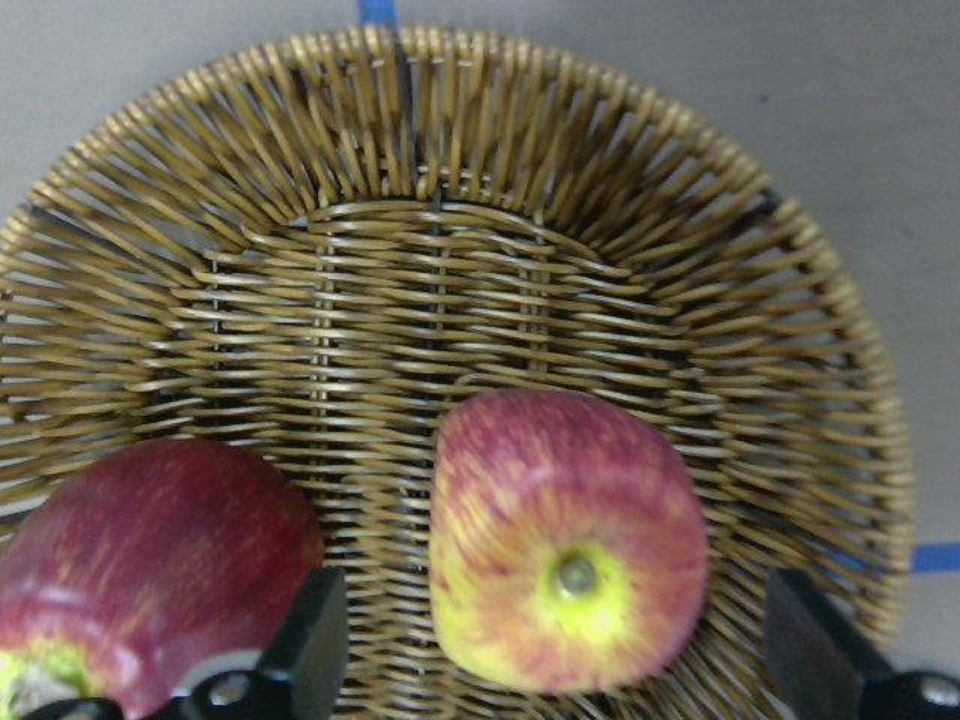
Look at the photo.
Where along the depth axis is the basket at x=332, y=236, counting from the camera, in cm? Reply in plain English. The basket at x=332, y=236 appears at a camera distance of 19.5 centimeters.
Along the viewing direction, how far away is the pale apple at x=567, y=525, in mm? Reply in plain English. The camera sees the pale apple at x=567, y=525 at a depth of 141 millimeters.
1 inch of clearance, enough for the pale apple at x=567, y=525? No
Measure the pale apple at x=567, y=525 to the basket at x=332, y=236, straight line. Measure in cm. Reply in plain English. As the crow flies, the pale apple at x=567, y=525 to the basket at x=332, y=236 is 10.6 centimeters.
